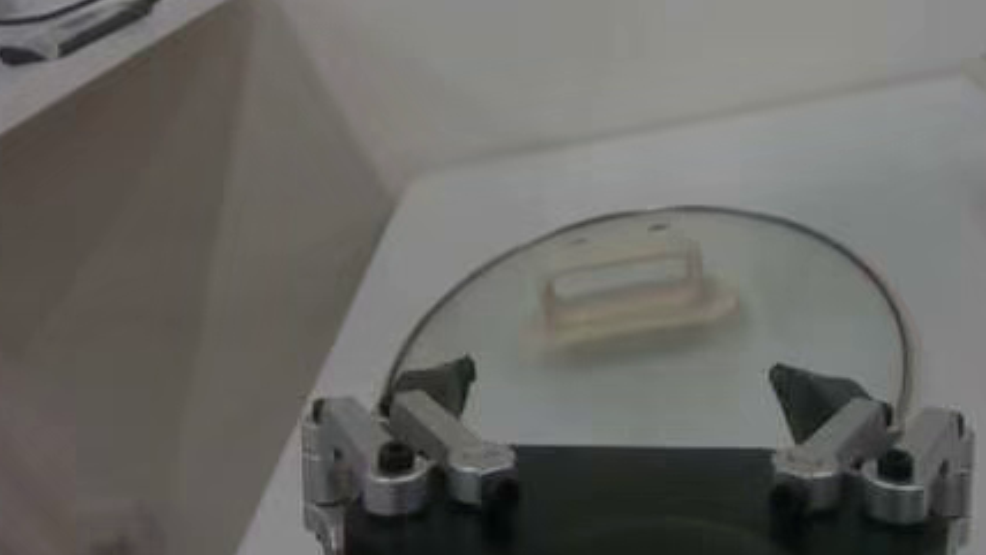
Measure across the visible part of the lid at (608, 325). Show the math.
Actual size ~ 27.8 cm
Endpoints: (421, 322), (907, 330)
Size in the image = sqrt((907 - 421)**2 + (330 - 322)**2) = 486 px
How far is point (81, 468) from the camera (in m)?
0.83
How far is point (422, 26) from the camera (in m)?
0.61
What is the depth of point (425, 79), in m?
0.63
